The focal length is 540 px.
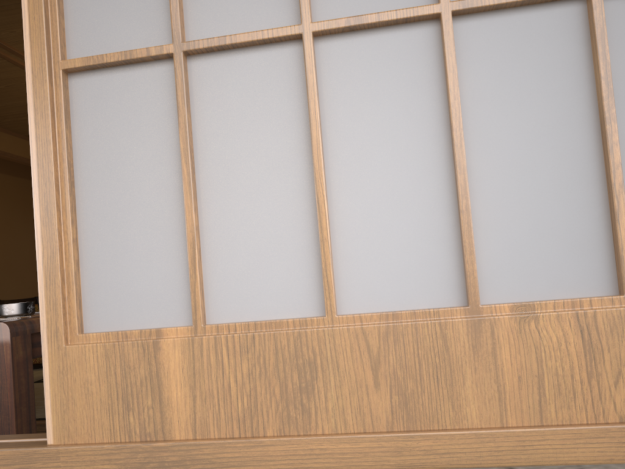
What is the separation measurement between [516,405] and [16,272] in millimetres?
8163

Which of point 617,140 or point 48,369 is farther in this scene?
point 48,369

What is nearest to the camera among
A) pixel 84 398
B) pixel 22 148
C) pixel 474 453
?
pixel 474 453

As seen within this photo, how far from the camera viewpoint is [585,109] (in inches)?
134

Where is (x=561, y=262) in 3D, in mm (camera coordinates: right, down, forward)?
(1536, 108, 3342)

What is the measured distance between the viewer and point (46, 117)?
56 centimetres

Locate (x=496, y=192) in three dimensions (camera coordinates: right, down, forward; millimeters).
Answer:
(1170, -339, 3441)

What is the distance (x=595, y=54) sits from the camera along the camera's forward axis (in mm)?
492

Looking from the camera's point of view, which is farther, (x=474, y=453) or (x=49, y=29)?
(x=49, y=29)

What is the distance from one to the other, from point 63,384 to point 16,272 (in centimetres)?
789

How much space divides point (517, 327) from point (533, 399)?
64mm

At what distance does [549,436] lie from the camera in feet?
1.54

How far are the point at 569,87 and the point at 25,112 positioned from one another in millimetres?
5228

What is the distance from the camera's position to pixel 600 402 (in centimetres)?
47

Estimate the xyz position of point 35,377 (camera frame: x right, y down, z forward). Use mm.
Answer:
(-1893, 901, 3701)

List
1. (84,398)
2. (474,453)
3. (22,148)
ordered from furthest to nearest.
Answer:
1. (22,148)
2. (84,398)
3. (474,453)

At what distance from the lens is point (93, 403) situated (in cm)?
54

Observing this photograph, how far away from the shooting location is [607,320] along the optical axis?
0.47m

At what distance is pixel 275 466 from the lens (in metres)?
0.50

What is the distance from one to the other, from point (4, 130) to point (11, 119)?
40cm

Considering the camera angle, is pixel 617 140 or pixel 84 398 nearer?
pixel 617 140

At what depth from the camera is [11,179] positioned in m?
7.52

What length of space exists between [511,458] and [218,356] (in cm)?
28
